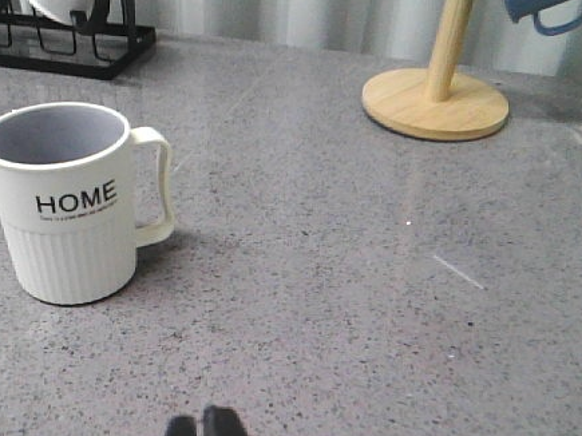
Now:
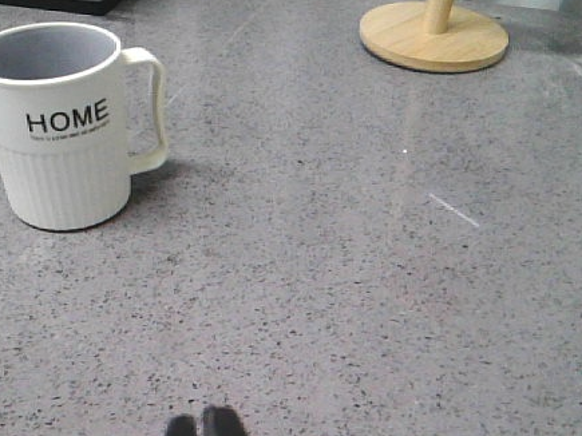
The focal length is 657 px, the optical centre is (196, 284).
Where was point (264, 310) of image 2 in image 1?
[270, 391]
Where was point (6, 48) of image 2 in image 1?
[16, 131]
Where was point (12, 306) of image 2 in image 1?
[18, 385]
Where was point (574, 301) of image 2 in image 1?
[581, 383]
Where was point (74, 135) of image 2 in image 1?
[82, 215]
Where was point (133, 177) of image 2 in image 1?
[139, 249]
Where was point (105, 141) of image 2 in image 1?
[112, 219]
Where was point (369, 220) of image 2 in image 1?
[374, 294]
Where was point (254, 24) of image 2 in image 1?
[259, 90]
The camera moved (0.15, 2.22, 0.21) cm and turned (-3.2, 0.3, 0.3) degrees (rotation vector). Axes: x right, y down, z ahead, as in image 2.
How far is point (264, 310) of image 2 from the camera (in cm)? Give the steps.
Same point in image 1: (270, 391)
Lens distortion: small
Without the rotation = (270, 391) rotated by (3.2, -0.3, -0.3) degrees = (266, 353)
Disparity in y = 353 − 310 = 43 px
Pixels from centre = 353 − 284 = 69 px
Depth = (focal length × move down − pixels from centre × move ahead) ÷ disparity = (657 × 2.22 − 69 × 0.21) ÷ 43 = (1458.54 − 14.49) ÷ 43 = 1444.05 ÷ 43 = 33.6 cm
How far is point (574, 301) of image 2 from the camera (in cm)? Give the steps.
Same point in image 1: (581, 383)
Lens distortion: small
Without the rotation = (581, 383) rotated by (3.2, -0.3, -0.3) degrees = (574, 344)
Disparity in y = 344 − 301 = 43 px
Pixels from centre = 344 − 284 = 60 px
Depth = (focal length × move down − pixels from centre × move ahead) ÷ disparity = (657 × 2.22 − 60 × 0.21) ÷ 43 = (1458.54 − 12.6) ÷ 43 = 1445.94 ÷ 43 = 33.6 cm
